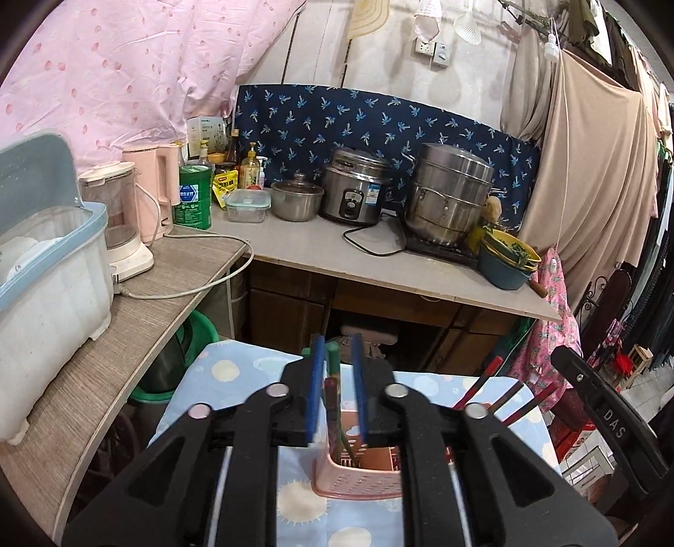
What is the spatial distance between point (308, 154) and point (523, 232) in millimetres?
1054

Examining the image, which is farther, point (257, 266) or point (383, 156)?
point (383, 156)

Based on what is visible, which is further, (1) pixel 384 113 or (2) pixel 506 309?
(1) pixel 384 113

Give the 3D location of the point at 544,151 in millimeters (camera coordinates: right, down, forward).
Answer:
(936, -550, 791)

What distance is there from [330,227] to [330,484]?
0.78 m

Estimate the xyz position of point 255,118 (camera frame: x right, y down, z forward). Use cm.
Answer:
(-37.9, -71.1, 99.8)

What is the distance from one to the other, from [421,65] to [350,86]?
1.182ft

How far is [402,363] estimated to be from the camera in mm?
1178

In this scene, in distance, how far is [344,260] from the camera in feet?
2.31

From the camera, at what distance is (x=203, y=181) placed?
0.62m

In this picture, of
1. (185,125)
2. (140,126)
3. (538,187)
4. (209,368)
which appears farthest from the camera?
(538,187)

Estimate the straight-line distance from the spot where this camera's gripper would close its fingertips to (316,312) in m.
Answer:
0.74

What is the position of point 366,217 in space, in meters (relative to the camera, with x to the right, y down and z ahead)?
(0.102, -0.199, 0.910)

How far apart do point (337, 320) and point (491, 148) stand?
107.4 centimetres

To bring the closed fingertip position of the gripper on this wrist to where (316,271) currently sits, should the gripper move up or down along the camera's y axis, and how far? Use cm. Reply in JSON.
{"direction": "up", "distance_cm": 3.8}

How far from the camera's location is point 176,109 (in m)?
0.63

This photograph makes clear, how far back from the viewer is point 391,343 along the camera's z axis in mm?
1203

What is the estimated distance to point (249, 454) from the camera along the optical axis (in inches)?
1.90

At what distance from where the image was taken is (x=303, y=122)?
1.00 metres

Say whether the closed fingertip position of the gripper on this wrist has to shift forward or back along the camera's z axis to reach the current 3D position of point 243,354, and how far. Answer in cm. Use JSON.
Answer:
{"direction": "forward", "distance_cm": 28.7}

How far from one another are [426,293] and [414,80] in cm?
99.3

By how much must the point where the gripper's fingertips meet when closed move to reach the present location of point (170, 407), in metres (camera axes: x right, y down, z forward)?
(-0.250, 0.167, 0.158)

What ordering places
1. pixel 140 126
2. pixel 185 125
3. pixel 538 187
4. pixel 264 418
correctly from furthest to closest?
pixel 538 187 → pixel 185 125 → pixel 140 126 → pixel 264 418

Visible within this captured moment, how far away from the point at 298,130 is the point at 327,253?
668mm

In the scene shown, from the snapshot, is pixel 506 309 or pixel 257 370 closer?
pixel 257 370

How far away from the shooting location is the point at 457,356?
0.93 m

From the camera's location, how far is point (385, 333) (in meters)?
1.18
